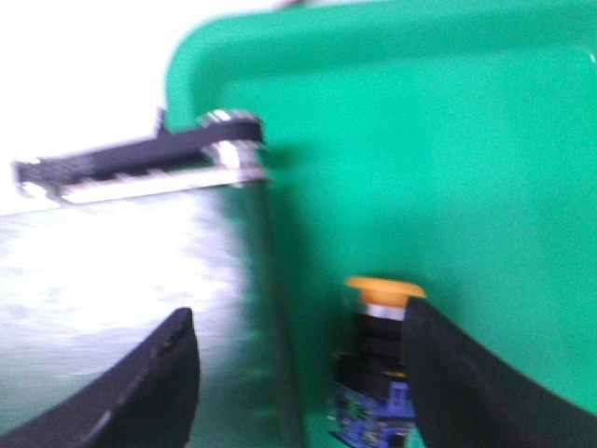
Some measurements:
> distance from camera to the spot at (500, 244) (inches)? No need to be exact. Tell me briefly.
Depth: 10 inches.
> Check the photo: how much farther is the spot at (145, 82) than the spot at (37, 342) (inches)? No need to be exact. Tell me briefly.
By about 3 inches.
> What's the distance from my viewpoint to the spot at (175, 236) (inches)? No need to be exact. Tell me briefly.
Approximately 7 inches.
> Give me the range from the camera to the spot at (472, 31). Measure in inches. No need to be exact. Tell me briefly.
Depth: 10 inches.
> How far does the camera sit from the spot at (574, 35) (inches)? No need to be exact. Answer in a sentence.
Its depth is about 10 inches.
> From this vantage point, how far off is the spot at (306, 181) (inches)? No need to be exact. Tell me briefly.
Somewhere near 10 inches.
